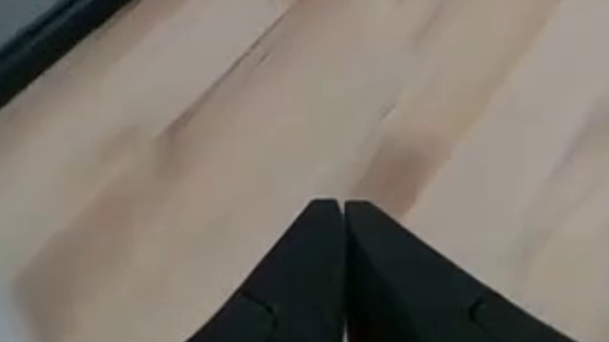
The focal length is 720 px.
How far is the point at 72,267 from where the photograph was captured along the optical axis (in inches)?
12.93

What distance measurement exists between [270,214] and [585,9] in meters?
0.206

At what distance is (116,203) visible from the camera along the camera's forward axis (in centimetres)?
34.8

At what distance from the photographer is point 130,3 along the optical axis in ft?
1.452

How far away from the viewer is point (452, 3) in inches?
15.94

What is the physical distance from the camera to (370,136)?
353mm

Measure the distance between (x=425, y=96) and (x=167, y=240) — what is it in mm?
146

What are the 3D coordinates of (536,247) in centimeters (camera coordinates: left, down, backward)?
(-9.6, 3.1, -30.7)

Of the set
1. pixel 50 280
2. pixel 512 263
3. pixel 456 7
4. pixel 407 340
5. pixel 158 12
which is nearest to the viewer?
pixel 407 340

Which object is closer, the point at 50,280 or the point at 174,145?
the point at 50,280

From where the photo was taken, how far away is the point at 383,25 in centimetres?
40.0

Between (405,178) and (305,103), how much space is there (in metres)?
0.070

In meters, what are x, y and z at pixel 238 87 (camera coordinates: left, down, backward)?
(0.036, -0.045, -0.385)

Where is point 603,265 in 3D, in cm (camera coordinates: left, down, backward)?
(-12.0, 3.7, -29.9)

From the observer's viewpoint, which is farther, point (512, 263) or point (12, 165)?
point (12, 165)

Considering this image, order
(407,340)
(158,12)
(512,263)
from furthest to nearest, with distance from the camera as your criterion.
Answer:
(158,12) → (512,263) → (407,340)

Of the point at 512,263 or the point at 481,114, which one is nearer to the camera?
the point at 512,263

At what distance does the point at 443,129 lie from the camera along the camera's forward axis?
35.1cm

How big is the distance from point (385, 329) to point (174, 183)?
0.917 ft

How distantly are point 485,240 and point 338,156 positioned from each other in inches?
3.12

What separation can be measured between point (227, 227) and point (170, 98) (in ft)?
0.305

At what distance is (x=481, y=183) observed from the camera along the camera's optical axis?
32.9 cm

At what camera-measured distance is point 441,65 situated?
1.236ft
